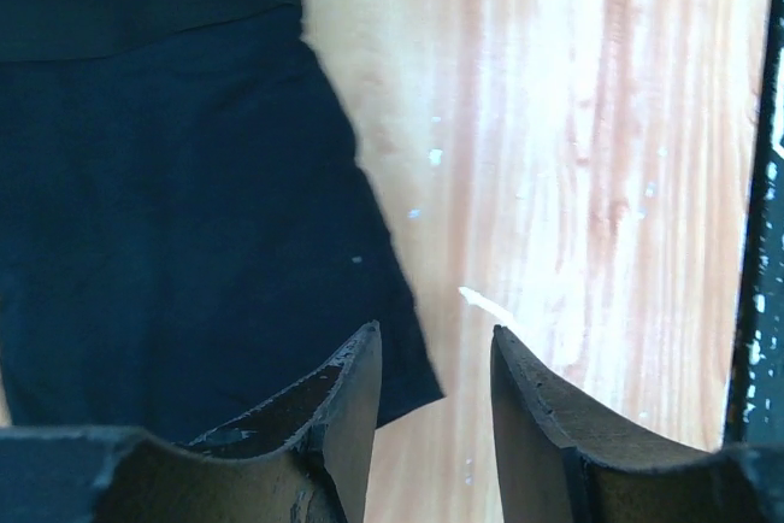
Depth-wise, along the approach, the fabric at pixel (x=159, y=186) lies in front of the fingers by 87 millimetres.
Aligning the TCP with the fabric at pixel (x=159, y=186) requires a shift to the left.
